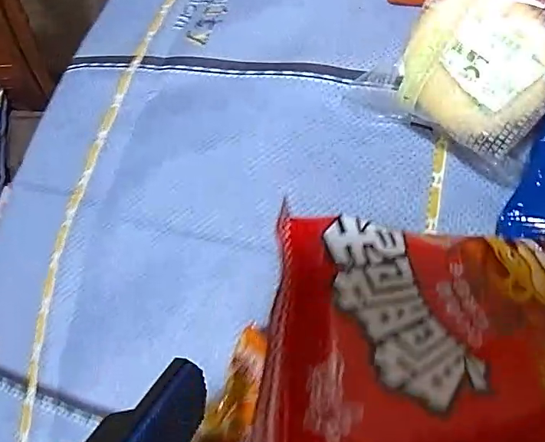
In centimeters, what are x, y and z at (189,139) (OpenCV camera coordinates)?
(-3.8, -3.6, 21.0)

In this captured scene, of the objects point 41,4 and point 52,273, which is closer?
point 52,273

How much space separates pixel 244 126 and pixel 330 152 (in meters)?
0.041

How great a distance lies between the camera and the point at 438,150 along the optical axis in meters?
0.187

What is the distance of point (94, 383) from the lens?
180 mm

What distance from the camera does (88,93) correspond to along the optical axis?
0.233 meters

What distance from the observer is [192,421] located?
4.12 inches

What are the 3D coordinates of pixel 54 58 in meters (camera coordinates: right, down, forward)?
(-0.463, -0.320, 0.855)

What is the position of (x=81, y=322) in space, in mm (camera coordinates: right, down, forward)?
(-85, 42, 190)

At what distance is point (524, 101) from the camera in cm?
14.2

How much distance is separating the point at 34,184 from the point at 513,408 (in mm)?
228

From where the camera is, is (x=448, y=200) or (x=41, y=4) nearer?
(x=448, y=200)

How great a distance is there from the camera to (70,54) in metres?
0.826

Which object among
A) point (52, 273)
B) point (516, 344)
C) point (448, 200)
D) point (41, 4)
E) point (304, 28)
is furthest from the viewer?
point (41, 4)

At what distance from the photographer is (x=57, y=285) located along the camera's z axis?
0.198 meters

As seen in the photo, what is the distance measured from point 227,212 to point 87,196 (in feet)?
0.235

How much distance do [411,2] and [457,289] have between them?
162 millimetres

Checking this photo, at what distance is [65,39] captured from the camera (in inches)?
30.86

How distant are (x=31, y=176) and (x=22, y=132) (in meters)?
0.389

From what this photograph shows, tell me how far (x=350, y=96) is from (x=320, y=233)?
0.302 ft

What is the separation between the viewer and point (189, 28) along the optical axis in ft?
0.771

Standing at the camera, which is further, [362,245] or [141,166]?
[141,166]

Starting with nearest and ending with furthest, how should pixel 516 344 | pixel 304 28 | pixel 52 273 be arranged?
pixel 516 344, pixel 52 273, pixel 304 28
